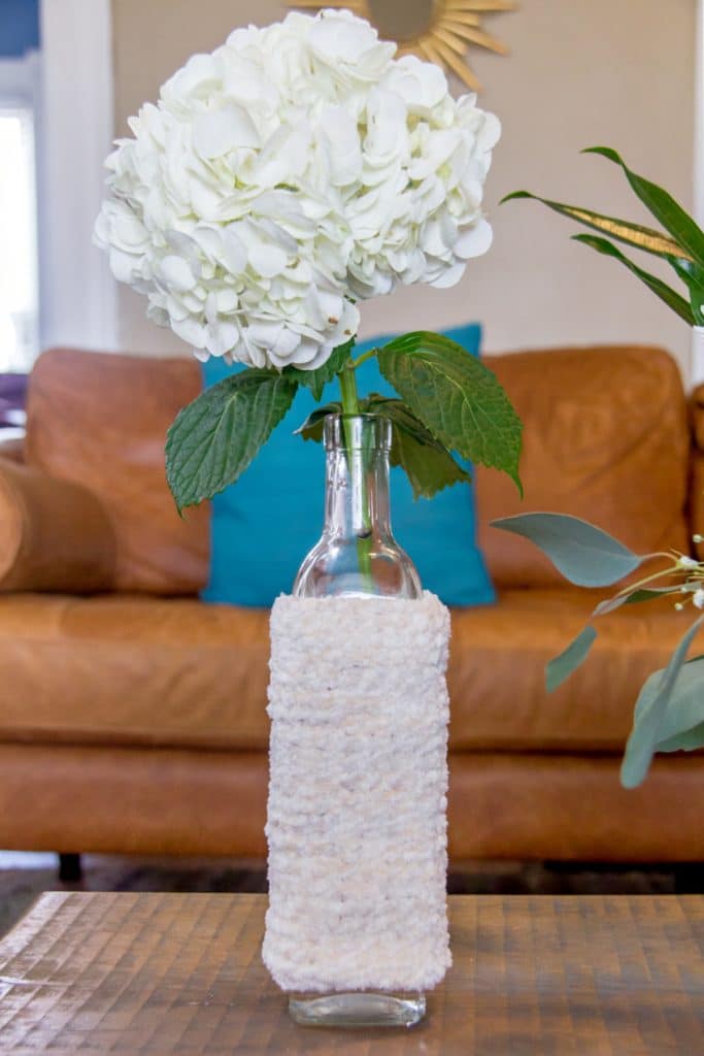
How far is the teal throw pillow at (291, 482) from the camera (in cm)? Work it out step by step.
Edge pixels: (203, 590), (494, 590)
Physical span ≈ 29.4 cm
Span in pixels = 494 − 203 = 291 px
Focal length ≈ 2390 px
Depth = focal length × physical span ÷ span in pixels = 2390 × 29.4 ÷ 291 = 241.5 cm
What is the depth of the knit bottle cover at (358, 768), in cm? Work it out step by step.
Edge pixels: (358, 597), (355, 991)
Physical span ≈ 17.1 cm
Span in pixels = √((358 − 355)² + (991 − 597)²) = 394 px
Depth = focal length × physical span ÷ span in pixels = 2390 × 17.1 ÷ 394 = 103.7 cm
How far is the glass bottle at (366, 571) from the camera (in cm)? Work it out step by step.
Edge pixels: (358, 412), (354, 1025)
Physical span ≈ 27.0 cm
Span in pixels = √((358 − 354)² + (1025 − 412)²) = 613 px
Depth = focal length × physical span ÷ span in pixels = 2390 × 27.0 ÷ 613 = 105.3 cm
